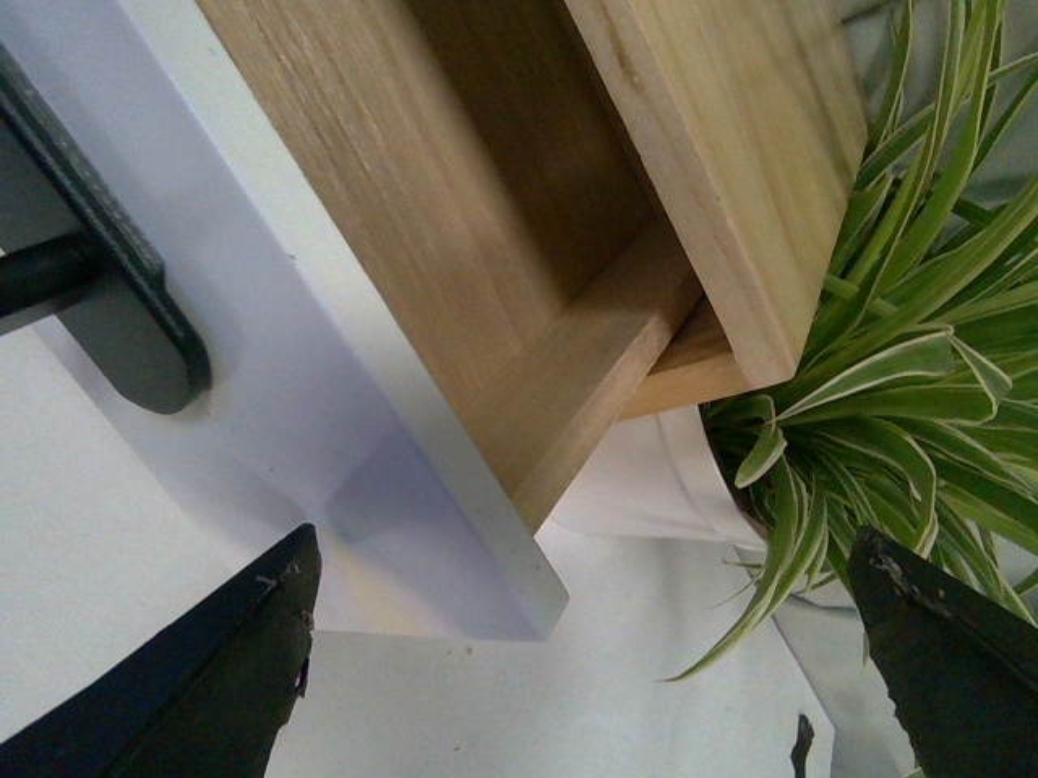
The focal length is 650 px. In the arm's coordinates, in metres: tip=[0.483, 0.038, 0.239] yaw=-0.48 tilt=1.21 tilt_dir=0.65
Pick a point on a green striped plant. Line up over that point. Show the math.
Green striped plant: at (876, 371)
Going straight down, the gripper lands at: (98, 635)
Offset right in the picture: about 0.097 m
Offset up in the picture: about 0.062 m
Picture right, in the arm's axes = (cos(yaw), sin(yaw)) = (cos(-0.48), sin(-0.48)) = (0.887, -0.462)
Picture up, in the arm's axes = (-sin(yaw), cos(yaw)) = (0.462, 0.887)
Move = offset right * picture right + offset up * picture up = 0.097 * (0.887, -0.462) + 0.062 * (0.462, 0.887) = (0.115, 0.010) m
Goal = tip + move = (0.483, 0.038) + (0.115, 0.010) = (0.598, 0.048) m
Distance to move = sqrt(0.115^2 + 0.010^2) = 0.115 m
Already lined up (within 0.02 m)? 0.115 >= 0.02, so no
